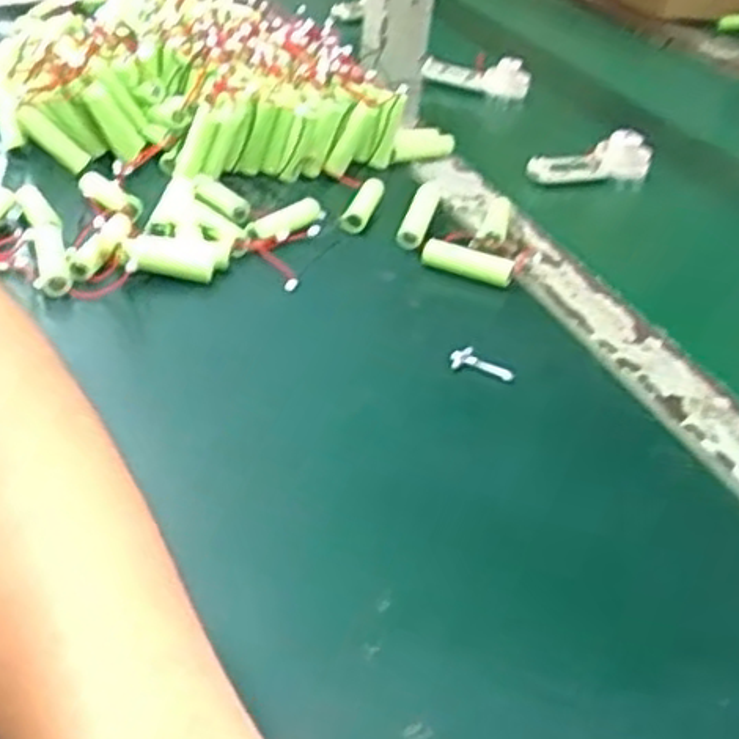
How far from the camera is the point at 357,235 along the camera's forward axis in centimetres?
55.2

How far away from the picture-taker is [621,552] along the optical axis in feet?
1.187

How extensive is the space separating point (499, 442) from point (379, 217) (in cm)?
21.9

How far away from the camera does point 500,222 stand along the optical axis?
596mm

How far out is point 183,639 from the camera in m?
0.249

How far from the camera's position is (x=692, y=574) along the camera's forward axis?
361 mm

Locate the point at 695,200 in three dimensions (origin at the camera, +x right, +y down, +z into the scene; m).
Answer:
(0.279, -0.145, 0.818)

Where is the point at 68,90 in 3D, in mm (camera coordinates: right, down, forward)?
(-189, -175, 584)

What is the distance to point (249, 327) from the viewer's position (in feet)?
1.532

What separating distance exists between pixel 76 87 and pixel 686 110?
666mm

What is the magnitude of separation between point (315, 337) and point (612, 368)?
0.149 meters

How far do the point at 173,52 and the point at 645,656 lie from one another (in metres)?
0.500

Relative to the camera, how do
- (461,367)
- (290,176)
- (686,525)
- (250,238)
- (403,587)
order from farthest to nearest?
1. (290,176)
2. (250,238)
3. (461,367)
4. (686,525)
5. (403,587)

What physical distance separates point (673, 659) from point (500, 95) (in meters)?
0.626

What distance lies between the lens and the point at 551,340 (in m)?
0.481

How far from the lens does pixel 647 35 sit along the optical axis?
110.8 cm

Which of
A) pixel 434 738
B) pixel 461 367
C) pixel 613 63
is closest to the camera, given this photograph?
pixel 434 738

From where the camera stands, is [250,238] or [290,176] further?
[290,176]

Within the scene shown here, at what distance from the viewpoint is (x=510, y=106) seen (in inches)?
33.53

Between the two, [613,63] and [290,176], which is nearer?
[290,176]

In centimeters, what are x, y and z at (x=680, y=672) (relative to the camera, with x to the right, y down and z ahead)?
(10.4, 10.2, 32.5)

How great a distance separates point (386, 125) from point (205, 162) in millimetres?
124

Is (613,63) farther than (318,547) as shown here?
Yes
